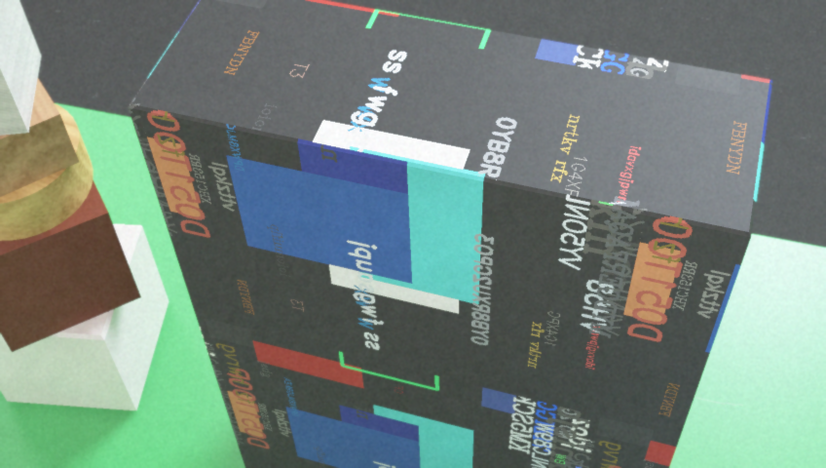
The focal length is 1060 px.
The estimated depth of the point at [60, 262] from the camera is 16.0 inches.
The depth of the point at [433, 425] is 14.7 inches.
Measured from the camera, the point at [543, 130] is 10.9 inches away.
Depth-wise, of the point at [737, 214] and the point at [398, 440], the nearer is the point at [737, 214].
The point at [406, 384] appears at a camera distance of 14.1 inches.
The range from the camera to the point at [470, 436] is 14.7 inches.
